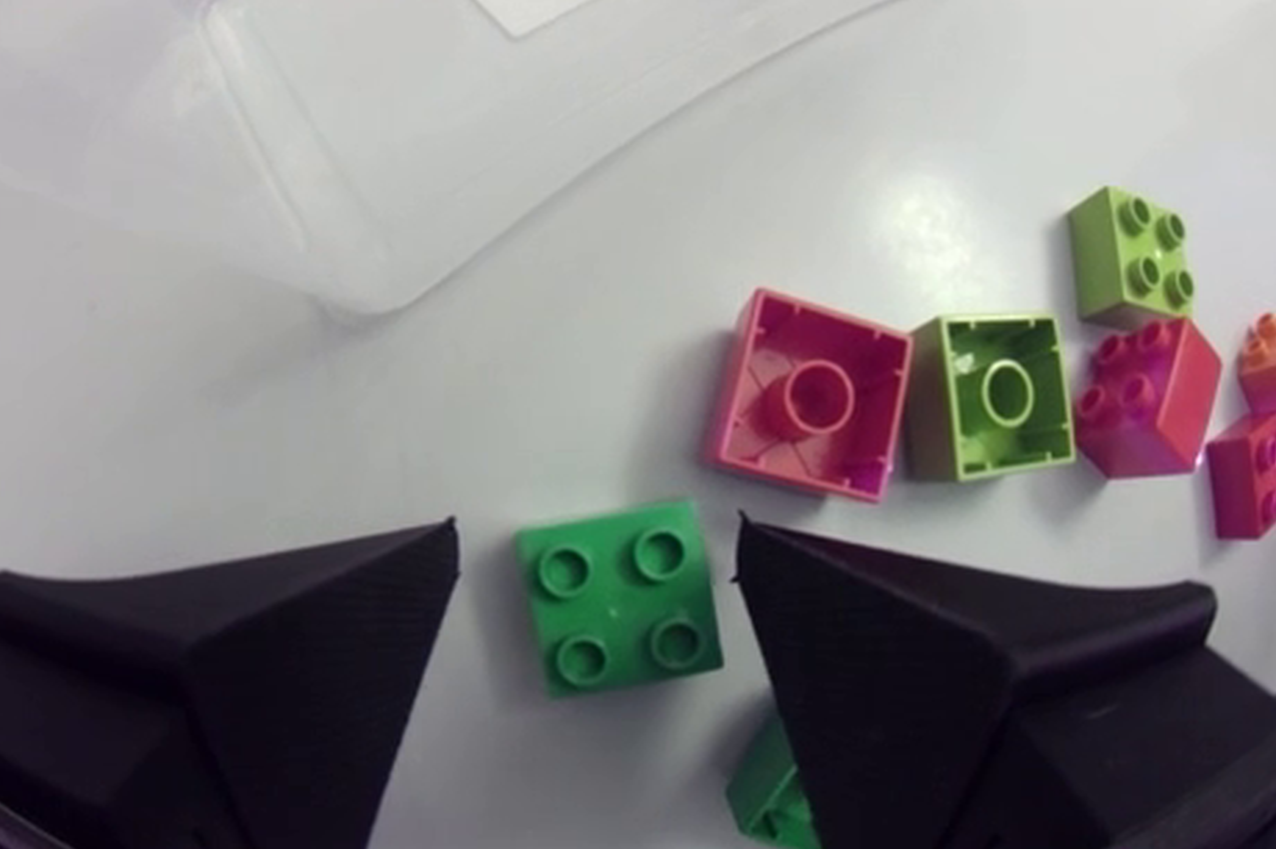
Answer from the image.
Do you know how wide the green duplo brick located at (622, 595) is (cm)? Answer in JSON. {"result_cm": 3.2}
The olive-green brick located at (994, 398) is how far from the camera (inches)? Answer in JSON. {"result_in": 4.4}
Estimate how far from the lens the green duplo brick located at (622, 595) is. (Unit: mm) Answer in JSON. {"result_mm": 103}
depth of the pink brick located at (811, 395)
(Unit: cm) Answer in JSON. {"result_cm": 11.1}
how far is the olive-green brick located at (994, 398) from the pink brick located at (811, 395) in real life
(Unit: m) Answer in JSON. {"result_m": 0.043}
